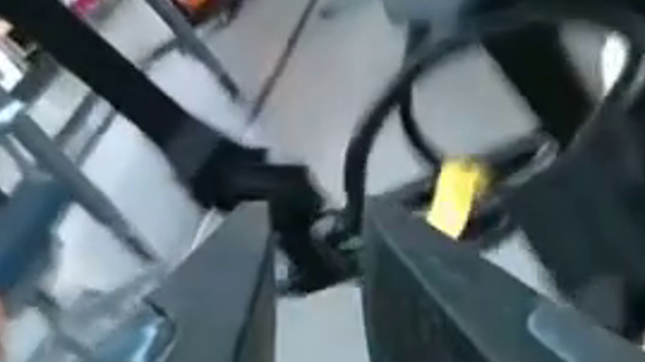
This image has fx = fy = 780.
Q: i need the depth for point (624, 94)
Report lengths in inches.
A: Looks like 7 inches.
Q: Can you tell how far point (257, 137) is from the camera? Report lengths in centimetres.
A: The camera is 326 centimetres from point (257, 137).
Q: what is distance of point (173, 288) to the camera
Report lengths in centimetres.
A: About 8 centimetres.
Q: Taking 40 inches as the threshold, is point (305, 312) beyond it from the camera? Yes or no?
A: Yes.
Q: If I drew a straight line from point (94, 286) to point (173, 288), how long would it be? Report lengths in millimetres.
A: 3070 millimetres or so.
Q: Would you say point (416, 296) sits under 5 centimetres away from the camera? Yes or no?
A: No.
